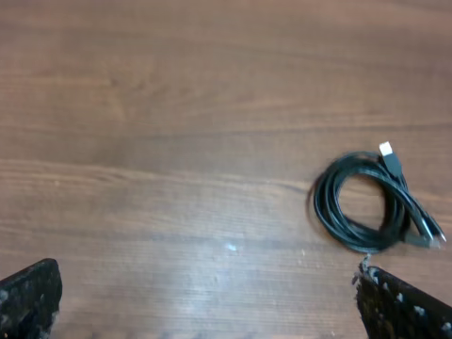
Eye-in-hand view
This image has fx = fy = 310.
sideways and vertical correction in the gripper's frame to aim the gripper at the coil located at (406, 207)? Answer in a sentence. Move 22.1cm to the right and 11.9cm down.
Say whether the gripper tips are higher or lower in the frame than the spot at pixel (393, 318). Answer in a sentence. In the frame, the gripper tips appear higher than the spot at pixel (393, 318).
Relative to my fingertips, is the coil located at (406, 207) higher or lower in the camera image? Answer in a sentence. The coil located at (406, 207) is higher in the camera image.
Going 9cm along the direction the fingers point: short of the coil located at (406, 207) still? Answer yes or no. yes
